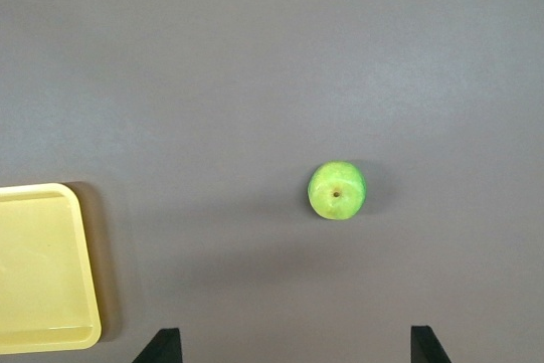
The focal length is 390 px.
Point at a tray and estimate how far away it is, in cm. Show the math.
Pixel: (39, 270)
Edge pixels: (39, 185), (51, 351)
Span in the image = sqrt((51 - 39)^2 + (351 - 185)^2) = 166 px
Actual span ≈ 26.7 cm
Depth = focal length * actual span / span in the image = 390 * 26.7 / 166 = 62.7 cm
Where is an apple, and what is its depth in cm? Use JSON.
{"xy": [338, 189], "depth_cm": 51.2}
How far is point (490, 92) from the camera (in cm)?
54.1
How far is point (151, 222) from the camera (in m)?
0.602
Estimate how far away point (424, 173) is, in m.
0.564
